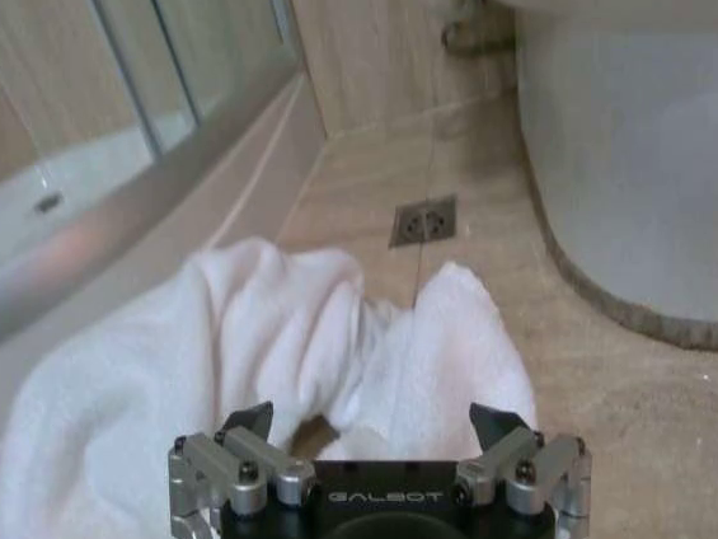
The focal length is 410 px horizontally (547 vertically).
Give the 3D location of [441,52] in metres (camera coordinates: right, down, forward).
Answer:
(0.172, -0.342, 0.881)

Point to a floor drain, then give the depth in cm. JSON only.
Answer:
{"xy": [423, 221], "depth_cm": 66.0}

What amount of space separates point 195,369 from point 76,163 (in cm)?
97.9

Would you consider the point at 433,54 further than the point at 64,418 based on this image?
Yes

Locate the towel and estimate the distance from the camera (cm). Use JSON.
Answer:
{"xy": [245, 360], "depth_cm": 38.5}

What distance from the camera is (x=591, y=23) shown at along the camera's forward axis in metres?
0.32

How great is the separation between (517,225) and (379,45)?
1.583ft

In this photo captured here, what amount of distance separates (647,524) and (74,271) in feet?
2.02

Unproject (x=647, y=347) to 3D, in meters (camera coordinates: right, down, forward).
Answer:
(0.276, 0.056, 0.398)

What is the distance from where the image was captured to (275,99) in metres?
0.84

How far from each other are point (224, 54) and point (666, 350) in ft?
2.29

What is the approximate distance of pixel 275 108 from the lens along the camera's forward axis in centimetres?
83.7

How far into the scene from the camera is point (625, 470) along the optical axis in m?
0.33

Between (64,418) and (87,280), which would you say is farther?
(87,280)

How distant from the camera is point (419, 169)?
0.78 metres

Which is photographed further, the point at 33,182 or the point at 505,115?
the point at 33,182

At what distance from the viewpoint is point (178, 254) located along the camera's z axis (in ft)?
1.90

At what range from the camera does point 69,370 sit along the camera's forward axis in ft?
1.20

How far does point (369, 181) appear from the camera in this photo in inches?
31.90
